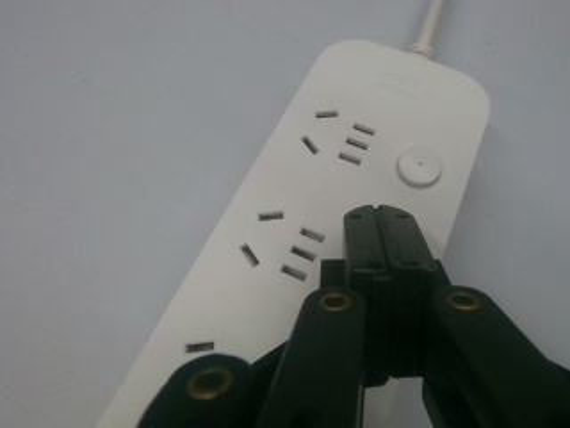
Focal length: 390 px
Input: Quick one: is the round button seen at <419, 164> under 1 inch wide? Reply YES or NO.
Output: YES
